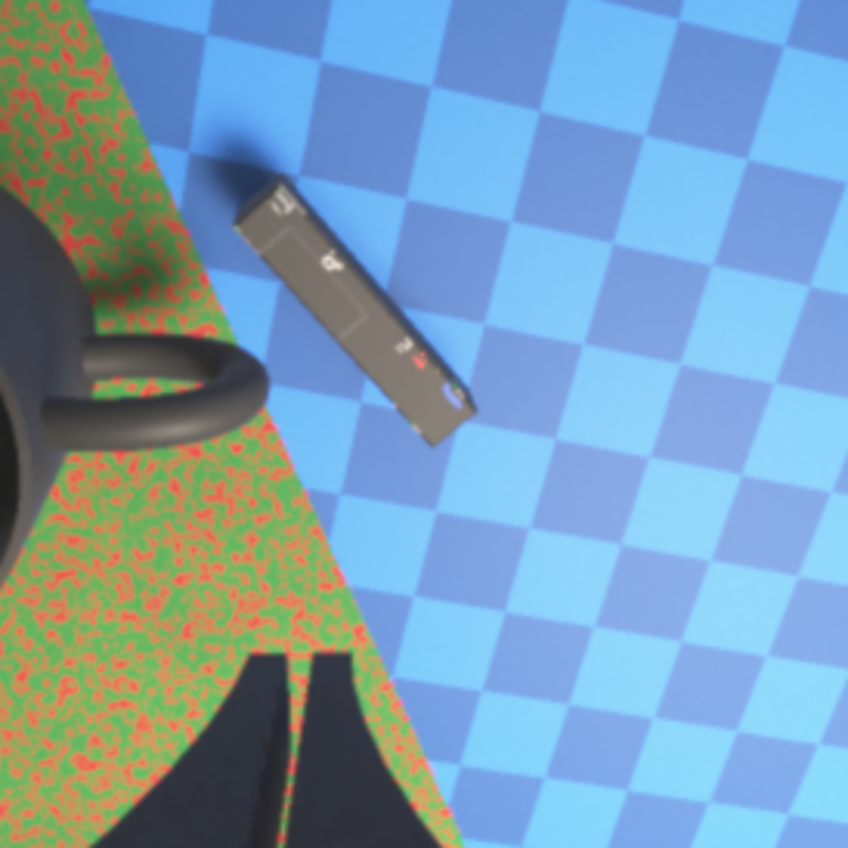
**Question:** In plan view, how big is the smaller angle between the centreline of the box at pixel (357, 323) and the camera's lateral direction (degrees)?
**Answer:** 51 deg

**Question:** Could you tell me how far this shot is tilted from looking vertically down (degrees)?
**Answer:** 20 deg

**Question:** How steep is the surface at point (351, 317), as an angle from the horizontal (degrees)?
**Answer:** 0 deg

